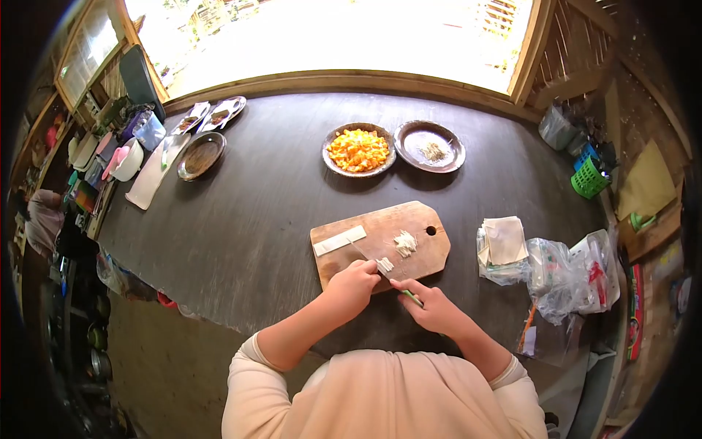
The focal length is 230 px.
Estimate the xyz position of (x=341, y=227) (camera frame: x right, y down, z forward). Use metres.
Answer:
(-0.026, 0.020, 0.456)

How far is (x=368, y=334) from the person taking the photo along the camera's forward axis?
1.242 feet

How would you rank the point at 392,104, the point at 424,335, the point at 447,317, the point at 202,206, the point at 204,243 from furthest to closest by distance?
the point at 392,104 > the point at 202,206 > the point at 204,243 > the point at 424,335 > the point at 447,317

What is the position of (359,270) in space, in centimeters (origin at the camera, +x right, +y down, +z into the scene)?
(0.7, 8.2, 34.3)

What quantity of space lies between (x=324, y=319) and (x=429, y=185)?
375 millimetres

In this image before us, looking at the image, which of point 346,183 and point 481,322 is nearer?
point 481,322

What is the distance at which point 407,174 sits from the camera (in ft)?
1.726

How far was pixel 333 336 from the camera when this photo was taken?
380mm

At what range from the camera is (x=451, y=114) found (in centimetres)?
63.8

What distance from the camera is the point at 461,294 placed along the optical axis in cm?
39.7

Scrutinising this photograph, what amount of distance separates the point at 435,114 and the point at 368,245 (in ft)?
1.600

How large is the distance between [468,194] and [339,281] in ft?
1.223

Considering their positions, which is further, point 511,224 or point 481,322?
point 511,224

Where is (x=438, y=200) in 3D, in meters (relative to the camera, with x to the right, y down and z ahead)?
(0.191, -0.039, 0.495)

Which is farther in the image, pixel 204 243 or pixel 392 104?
pixel 392 104

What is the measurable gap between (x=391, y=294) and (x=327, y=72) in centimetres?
73.7

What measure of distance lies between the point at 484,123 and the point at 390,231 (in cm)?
53.1

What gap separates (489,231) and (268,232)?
1.604ft

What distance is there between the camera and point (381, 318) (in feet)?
1.283

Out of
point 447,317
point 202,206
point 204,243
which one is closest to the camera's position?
point 447,317

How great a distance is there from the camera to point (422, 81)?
2.142 ft

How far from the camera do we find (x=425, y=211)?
1.529 ft

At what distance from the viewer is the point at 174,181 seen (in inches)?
23.66
